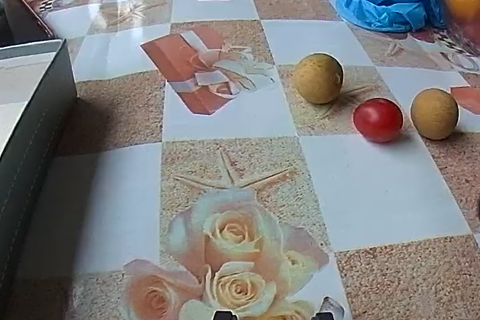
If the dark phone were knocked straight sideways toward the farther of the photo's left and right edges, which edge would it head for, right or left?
right
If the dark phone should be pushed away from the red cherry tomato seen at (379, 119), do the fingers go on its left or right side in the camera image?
right
